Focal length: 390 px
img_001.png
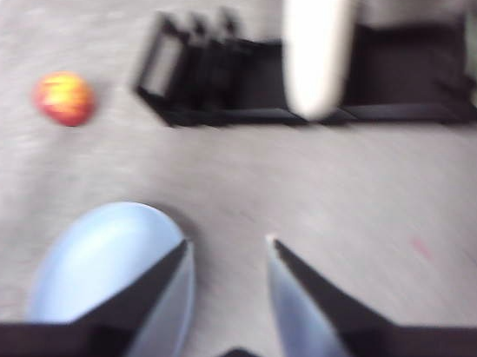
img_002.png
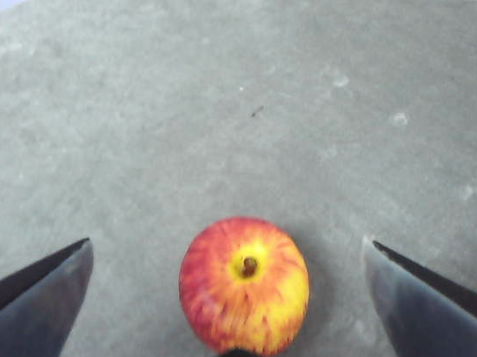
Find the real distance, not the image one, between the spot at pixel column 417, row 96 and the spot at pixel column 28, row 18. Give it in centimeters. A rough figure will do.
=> 42 cm
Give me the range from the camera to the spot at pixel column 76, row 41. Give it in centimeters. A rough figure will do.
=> 42 cm
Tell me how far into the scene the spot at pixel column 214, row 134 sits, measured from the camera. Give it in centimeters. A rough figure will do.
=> 33 cm
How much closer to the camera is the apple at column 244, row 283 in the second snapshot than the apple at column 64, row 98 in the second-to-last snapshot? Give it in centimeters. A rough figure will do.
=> 33 cm
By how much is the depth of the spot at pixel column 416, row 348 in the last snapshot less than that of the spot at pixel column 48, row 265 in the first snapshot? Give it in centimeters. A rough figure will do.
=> 37 cm
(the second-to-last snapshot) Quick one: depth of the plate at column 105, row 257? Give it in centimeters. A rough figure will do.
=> 45 cm
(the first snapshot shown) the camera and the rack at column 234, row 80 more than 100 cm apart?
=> No
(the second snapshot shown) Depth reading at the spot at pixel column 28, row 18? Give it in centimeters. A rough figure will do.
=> 45 cm
